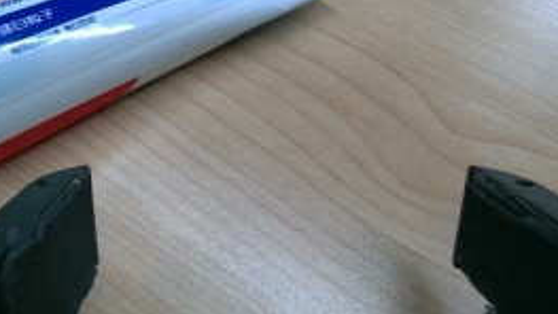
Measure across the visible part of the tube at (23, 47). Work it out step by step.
True size ≈ 3.8 cm
Edges: (0, 0), (64, 129)
Apparent size = √((64 − 0)² + (129 − 0)²) = 144 px
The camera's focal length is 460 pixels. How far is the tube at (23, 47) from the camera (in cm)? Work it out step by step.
Depth = focal length × true size ÷ apparent size = 460 × 3.8 ÷ 144 = 12.1 cm
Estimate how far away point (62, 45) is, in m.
0.12
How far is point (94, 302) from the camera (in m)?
0.11
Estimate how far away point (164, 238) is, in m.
0.12
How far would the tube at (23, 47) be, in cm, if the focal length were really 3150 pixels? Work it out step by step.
Depth = focal length × true size ÷ apparent size = 3150 × 3.8 ÷ 144 = 83.1 cm
